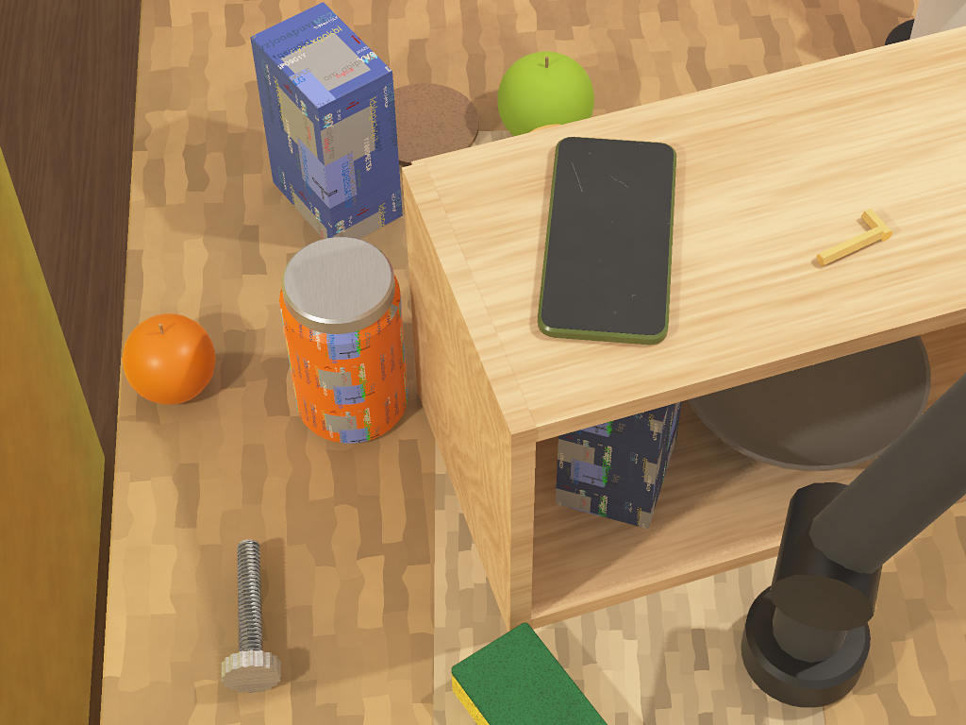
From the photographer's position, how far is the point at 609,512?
1168mm

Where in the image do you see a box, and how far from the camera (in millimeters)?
(329, 124), 1236 millimeters

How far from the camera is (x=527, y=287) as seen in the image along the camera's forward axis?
1.011 metres

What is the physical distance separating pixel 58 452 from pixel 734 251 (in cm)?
121.0

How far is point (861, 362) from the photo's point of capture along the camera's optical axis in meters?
1.243

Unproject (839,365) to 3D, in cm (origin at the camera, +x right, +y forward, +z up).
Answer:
(26.0, 124.7, -0.2)

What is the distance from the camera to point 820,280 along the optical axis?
1012 mm

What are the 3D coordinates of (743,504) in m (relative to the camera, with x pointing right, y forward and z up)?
(0.180, 1.181, -0.098)

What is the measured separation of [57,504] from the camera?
2.003 metres

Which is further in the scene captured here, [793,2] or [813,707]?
[793,2]

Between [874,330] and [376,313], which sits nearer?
[874,330]

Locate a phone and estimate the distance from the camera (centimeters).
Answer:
(608, 242), 102.0 centimeters

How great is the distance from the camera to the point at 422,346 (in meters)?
1.181

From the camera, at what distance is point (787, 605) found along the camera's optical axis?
1021 mm

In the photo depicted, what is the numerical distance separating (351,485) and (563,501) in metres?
0.154

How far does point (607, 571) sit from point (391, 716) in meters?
0.174

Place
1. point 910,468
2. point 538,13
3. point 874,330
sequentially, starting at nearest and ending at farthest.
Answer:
point 910,468 < point 874,330 < point 538,13

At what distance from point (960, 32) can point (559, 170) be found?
301 mm

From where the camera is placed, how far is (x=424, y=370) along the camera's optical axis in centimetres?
119.6
